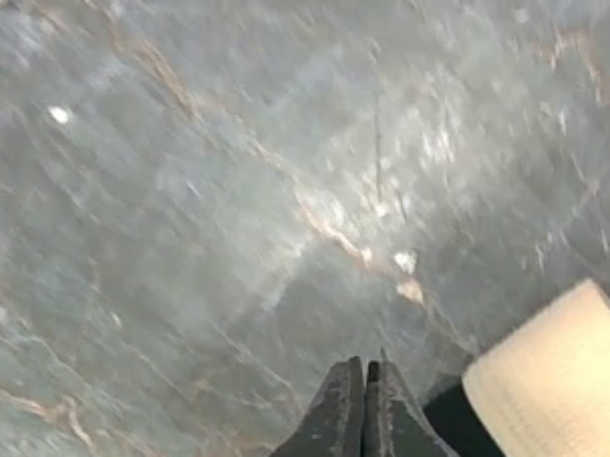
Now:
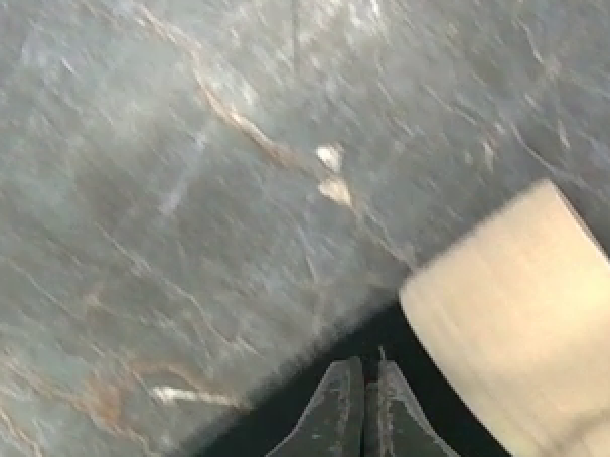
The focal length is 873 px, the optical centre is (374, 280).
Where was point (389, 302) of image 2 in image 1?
[453, 385]
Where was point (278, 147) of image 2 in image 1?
[362, 254]
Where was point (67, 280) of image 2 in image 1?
[182, 367]
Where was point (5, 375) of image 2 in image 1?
[125, 449]
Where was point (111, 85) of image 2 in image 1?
[227, 204]
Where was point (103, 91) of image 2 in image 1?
[220, 209]
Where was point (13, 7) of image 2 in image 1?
[152, 142]
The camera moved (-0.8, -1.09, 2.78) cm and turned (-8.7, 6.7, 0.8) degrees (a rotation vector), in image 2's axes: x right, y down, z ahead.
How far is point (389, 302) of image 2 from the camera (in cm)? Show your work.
Same point in image 1: (453, 385)
Lens distortion: small
Without the rotation = (453, 385) rotated by (8.7, -6.7, -0.8) degrees = (351, 251)
Disparity in y = 251 - 302 = -51 px
Pixels from centre = 251 - 280 = -29 px
Depth = (focal length * move down - pixels from centre * move ahead) / disparity = (873 * (-1.09) - (-29) * 2.78) / (-51) = (-951.57 - (-80.62)) / (-51) = -870.95 / (-51) = 17.1 cm
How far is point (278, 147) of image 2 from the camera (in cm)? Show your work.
Same point in image 1: (362, 254)
Lens distortion: small
Without the rotation = (362, 254) rotated by (8.7, -6.7, -0.8) degrees = (257, 120)
Disparity in y = 120 - 147 = -27 px
Pixels from centre = 120 - 280 = -160 px
Depth = (focal length * move down - pixels from centre * move ahead) / disparity = (873 * (-1.09) - (-160) * 2.78) / (-27) = (-951.57 - (-444.8)) / (-27) = -506.77 / (-27) = 18.8 cm
